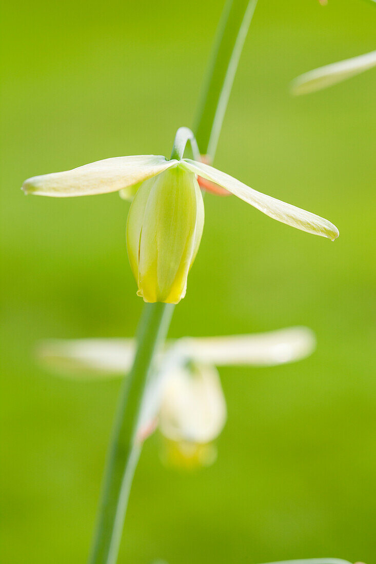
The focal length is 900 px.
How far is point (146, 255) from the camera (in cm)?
12.9
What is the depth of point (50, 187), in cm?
11.5
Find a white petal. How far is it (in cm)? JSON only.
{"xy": [265, 202], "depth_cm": 12.0}
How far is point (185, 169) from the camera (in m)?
0.13
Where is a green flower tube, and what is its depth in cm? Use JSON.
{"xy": [164, 234], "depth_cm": 12.8}
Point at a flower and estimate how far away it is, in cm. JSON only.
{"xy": [167, 210], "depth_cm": 12.8}
